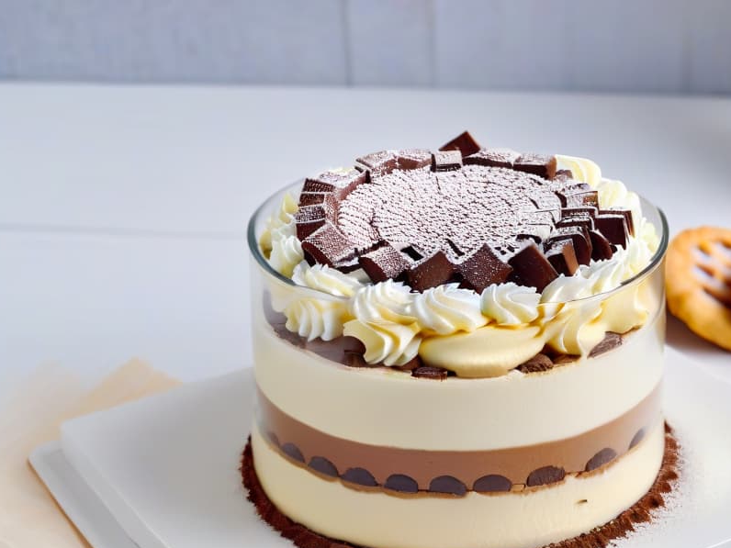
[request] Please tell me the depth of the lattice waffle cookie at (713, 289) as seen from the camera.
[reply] Around 0.830 m.
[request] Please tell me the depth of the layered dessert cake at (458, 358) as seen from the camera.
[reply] Around 0.620 m.
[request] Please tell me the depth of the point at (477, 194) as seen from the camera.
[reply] Around 0.696 m.
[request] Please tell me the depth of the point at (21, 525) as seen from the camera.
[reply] Around 0.689 m.
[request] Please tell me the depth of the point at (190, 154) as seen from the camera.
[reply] Around 1.050 m.
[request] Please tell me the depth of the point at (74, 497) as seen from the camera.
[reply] Around 0.709 m.
